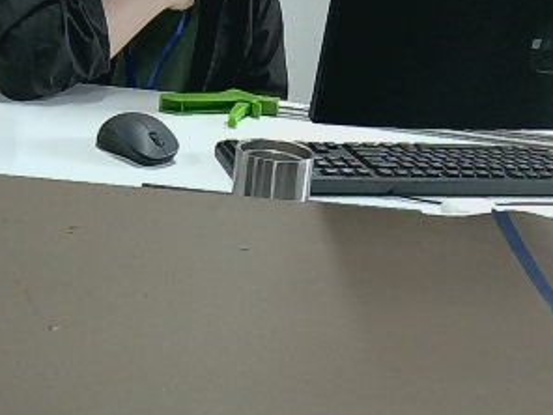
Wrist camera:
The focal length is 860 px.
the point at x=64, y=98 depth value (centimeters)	117.2
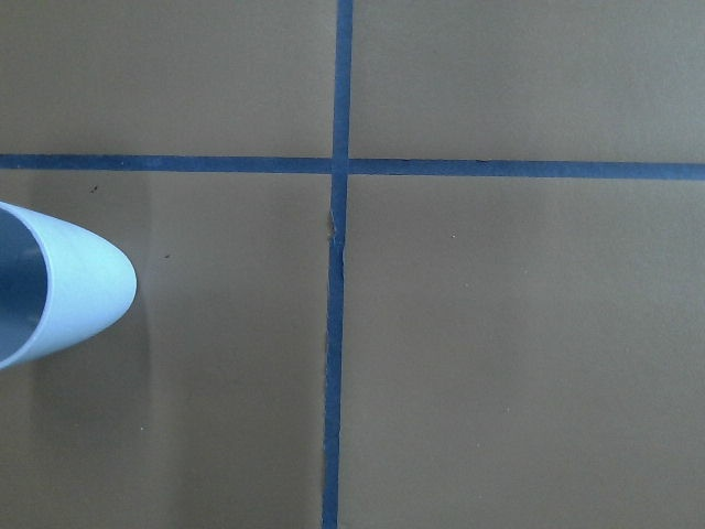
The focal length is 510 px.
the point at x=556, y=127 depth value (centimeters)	31.8
